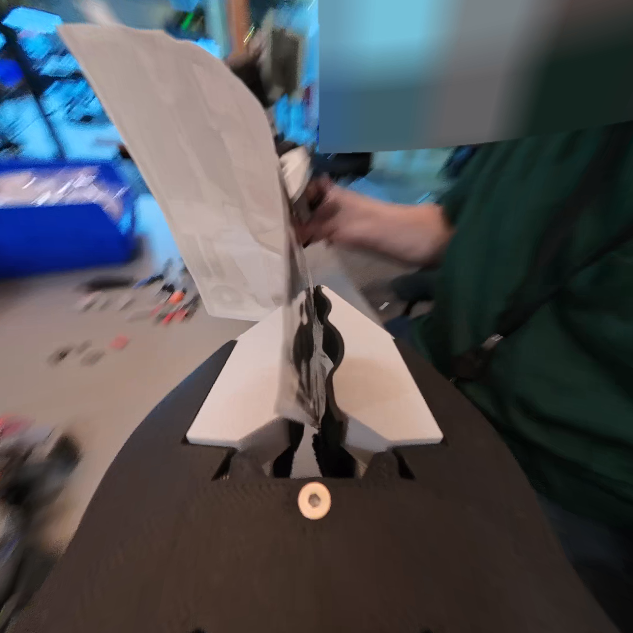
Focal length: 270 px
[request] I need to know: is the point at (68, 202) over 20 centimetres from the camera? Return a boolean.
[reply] True
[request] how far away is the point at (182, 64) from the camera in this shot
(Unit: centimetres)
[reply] 6.4 centimetres.
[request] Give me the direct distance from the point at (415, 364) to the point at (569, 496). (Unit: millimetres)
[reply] 319 millimetres.
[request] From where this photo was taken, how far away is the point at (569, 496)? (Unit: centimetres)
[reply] 25.9 centimetres.
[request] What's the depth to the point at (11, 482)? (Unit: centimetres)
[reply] 17.9 centimetres.
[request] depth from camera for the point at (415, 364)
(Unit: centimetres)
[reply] 8.5 centimetres.
